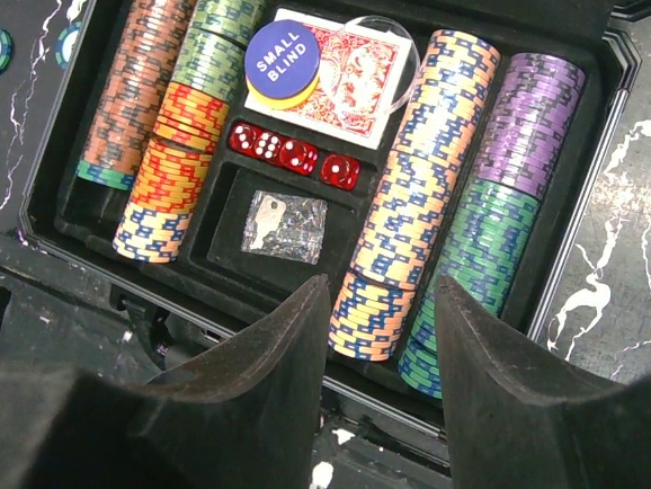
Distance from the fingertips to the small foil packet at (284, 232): 6.7 inches.
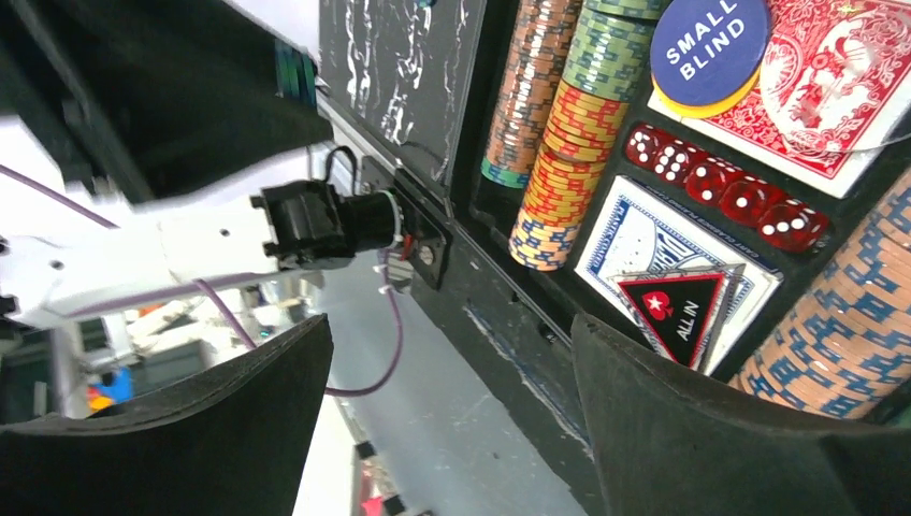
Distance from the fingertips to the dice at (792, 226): 5.6 inches.
